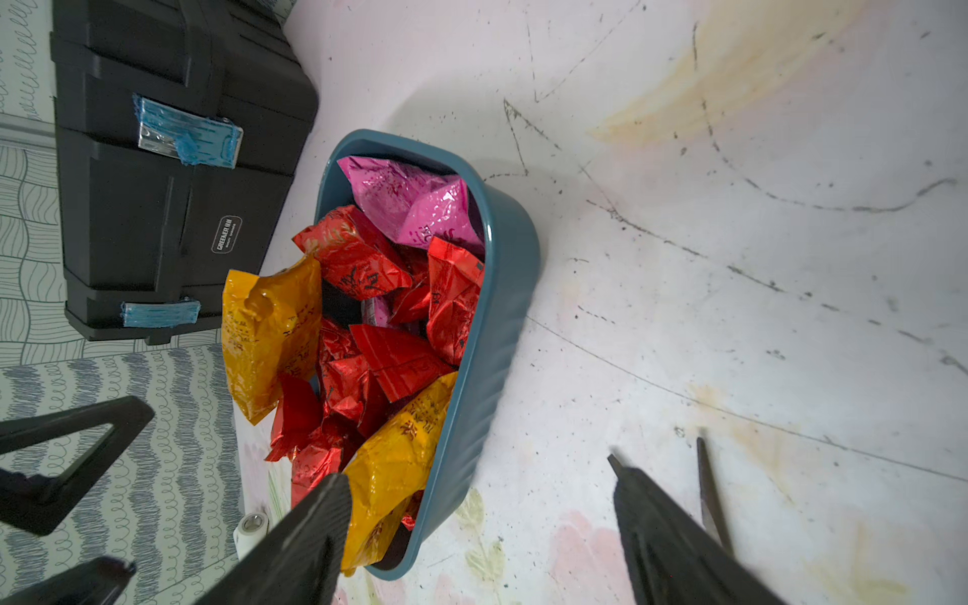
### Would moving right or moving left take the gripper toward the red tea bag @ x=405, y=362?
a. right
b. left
b

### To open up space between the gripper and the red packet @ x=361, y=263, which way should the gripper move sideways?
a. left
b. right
b

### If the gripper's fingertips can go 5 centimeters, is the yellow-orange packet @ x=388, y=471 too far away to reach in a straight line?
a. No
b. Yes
b

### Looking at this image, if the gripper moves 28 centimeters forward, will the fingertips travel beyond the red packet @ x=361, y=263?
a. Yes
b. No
a

